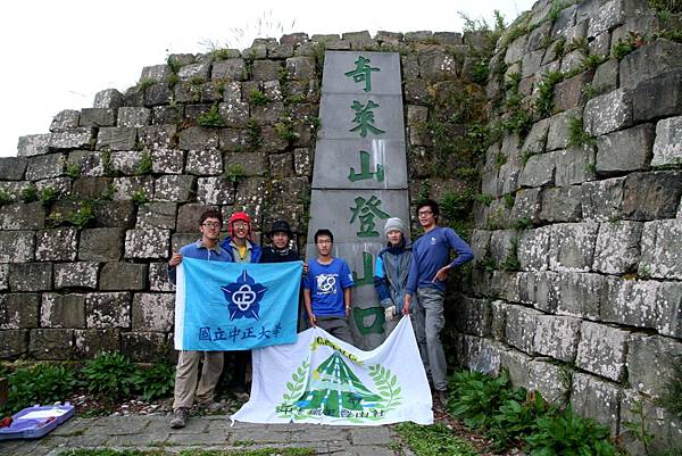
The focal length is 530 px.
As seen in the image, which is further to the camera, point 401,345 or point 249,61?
point 249,61

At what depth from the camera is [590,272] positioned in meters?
4.05

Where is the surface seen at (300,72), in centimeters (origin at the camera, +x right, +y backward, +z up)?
(-54, -715, 210)

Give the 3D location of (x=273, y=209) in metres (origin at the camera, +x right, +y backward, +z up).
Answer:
(-0.84, -6.57, 0.23)

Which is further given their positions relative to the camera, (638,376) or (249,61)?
(249,61)

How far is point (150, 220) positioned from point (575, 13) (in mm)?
5236

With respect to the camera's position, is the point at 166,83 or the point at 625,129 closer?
the point at 625,129

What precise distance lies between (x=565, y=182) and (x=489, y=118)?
2.35 meters

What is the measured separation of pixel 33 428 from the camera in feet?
15.4

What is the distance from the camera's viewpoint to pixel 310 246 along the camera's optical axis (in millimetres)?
6438

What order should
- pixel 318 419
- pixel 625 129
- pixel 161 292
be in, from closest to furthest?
pixel 625 129, pixel 318 419, pixel 161 292

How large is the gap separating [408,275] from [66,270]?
4130mm

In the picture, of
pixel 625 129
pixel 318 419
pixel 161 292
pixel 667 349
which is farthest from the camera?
pixel 161 292

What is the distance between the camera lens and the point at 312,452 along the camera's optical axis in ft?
13.9

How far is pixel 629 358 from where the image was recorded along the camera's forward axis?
11.5 ft

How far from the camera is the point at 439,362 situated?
17.8ft

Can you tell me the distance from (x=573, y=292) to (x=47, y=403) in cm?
534

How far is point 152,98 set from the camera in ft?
23.1

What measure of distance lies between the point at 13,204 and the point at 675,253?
23.4ft

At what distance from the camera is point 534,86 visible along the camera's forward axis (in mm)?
5598

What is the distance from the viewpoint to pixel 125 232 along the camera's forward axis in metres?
6.54

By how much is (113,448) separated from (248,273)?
204cm

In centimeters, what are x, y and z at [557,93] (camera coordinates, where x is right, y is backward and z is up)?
(205, -503, 127)
